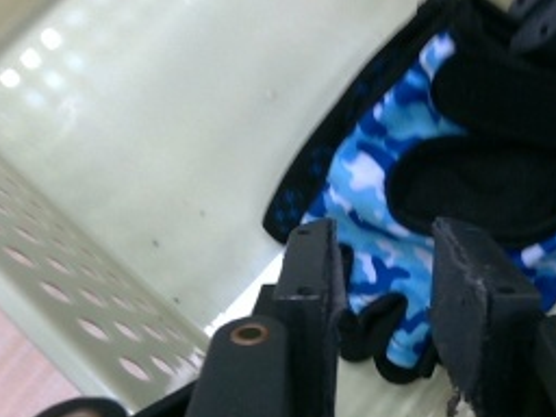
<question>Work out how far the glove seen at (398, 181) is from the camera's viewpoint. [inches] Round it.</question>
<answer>approx. 6 inches</answer>
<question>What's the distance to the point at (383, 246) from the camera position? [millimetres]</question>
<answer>approx. 153 millimetres</answer>
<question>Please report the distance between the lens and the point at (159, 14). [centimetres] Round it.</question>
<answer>approx. 24 centimetres</answer>
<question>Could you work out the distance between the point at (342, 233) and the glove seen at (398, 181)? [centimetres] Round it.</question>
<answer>approx. 3 centimetres</answer>
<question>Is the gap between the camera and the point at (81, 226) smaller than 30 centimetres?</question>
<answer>yes</answer>
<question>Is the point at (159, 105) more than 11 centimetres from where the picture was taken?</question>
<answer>yes</answer>
